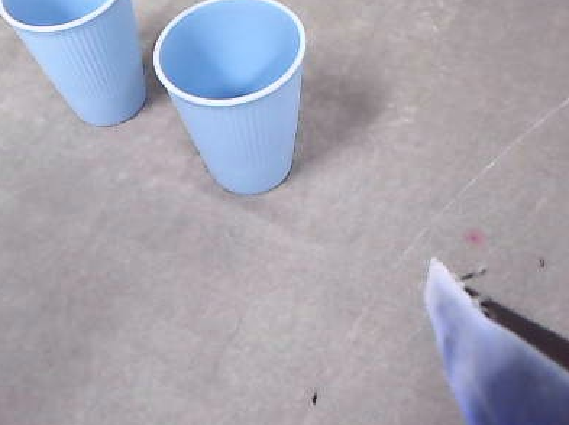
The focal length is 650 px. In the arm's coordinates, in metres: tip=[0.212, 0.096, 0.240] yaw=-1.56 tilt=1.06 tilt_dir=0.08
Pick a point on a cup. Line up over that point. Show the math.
Cup: at (230, 55)
Where the gripper would land: below the picture
Offset right in the picture ~ -0.004 m
Offset up in the picture ~ 0.238 m
Picture right, in the arm's axes = (cos(yaw), sin(yaw)) = (cos(-1.56), sin(-1.56)) = (0.011, -1.000)
Picture up, in the arm's axes = (-sin(yaw), cos(yaw)) = (1.000, 0.011)
Move = offset right * picture right + offset up * picture up = -0.004 * (0.011, -1.000) + 0.238 * (1.000, 0.011) = (0.238, 0.007) m
Target = tip + move = (0.212, 0.096) + (0.238, 0.007) = (0.450, 0.103) m
Length of the move = sqrt(0.238**2 + 0.007**2) = 0.238 m
Lined up before the move (within 0.02 m)? 0.238 >= 0.02, so no
